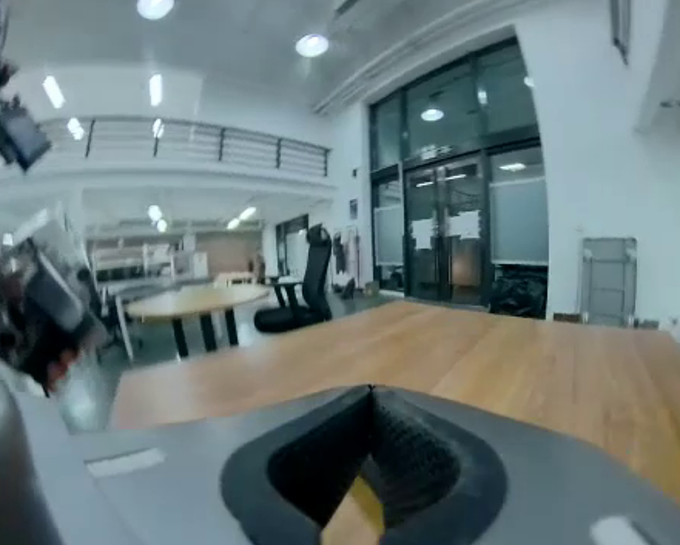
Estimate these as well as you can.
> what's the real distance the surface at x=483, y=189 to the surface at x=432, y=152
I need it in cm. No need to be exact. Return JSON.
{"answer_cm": 105}
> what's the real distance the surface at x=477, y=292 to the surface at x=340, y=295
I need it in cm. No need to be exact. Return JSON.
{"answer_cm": 242}
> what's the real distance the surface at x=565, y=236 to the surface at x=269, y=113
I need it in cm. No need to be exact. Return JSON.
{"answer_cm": 528}
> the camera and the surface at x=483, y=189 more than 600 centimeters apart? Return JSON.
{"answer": false}
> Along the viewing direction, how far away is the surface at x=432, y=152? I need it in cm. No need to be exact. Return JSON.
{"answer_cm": 327}
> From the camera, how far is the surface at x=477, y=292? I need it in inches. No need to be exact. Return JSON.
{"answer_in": 118}
